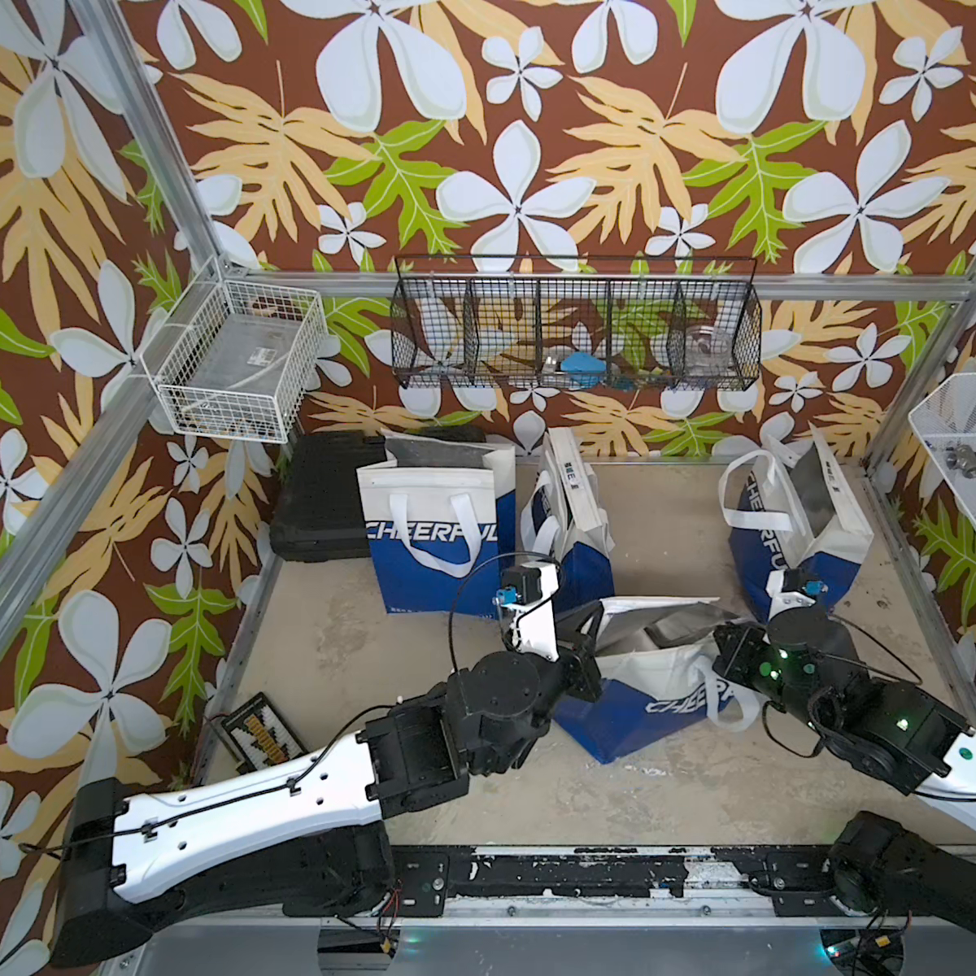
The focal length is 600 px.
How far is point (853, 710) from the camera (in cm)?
54.9
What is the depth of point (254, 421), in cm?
80.1
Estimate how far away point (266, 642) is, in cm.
99.1
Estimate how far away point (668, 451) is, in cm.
126.8
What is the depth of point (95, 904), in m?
0.394
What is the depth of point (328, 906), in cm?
63.8
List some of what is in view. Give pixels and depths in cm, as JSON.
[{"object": "black base rail", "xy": [424, 881], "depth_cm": 75.7}, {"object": "white wire basket", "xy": [237, 372], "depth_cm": 85.8}]
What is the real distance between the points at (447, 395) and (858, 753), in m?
0.908
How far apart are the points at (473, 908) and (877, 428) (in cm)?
111.2
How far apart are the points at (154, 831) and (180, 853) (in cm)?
2.6
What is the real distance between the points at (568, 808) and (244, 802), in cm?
48.4
